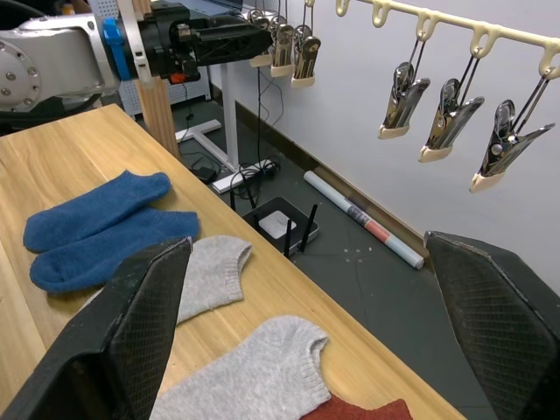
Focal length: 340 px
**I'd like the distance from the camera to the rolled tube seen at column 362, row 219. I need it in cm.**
124.7

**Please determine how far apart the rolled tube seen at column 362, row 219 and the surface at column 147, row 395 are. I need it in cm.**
122.4

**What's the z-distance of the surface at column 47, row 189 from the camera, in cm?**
49.3

